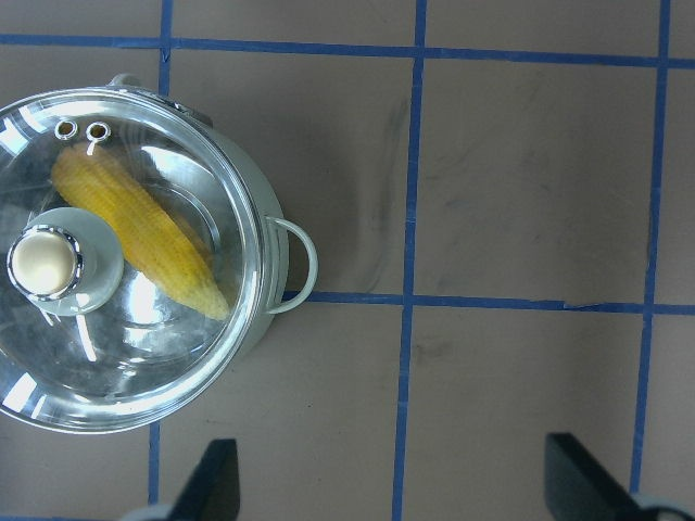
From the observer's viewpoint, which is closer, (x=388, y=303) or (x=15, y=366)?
(x=15, y=366)

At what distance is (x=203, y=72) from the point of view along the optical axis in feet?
1.588

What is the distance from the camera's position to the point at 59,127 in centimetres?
36.4

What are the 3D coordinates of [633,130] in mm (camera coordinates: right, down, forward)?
(275, -126, 488)

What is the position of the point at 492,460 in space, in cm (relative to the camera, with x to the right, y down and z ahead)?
(14.2, 20.0, 50.4)

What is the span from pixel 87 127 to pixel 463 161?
0.324 m

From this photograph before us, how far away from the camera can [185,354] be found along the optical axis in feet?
1.266

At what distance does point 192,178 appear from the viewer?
0.404 meters

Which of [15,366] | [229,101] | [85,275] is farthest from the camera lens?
[229,101]

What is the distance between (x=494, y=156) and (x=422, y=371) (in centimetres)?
22.1

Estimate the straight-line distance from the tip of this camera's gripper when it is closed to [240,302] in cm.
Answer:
22.4

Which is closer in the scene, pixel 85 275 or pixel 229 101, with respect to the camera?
pixel 85 275

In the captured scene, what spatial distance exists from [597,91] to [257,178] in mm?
337

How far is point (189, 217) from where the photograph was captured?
1.365 feet

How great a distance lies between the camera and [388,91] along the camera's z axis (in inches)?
19.10

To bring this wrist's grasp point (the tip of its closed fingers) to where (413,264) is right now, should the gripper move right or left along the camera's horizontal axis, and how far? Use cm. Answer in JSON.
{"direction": "right", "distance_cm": 5.0}

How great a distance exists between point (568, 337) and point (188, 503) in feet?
1.513

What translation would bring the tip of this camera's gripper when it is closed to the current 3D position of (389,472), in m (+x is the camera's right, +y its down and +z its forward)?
(0.028, 0.154, 0.344)

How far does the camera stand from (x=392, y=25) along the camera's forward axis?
0.482m

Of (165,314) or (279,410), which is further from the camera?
(279,410)

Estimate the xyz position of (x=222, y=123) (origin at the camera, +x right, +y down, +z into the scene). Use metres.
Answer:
(-0.123, -0.132, 0.486)

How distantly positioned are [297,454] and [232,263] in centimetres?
21.7

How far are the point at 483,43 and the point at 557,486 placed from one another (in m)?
0.445

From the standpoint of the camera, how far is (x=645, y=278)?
49.5 cm

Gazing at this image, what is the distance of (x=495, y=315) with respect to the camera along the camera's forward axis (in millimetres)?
497

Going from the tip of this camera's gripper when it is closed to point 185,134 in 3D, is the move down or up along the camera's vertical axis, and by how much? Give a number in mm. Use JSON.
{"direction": "up", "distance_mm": 148}

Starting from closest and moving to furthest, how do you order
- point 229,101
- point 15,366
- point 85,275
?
1. point 85,275
2. point 15,366
3. point 229,101
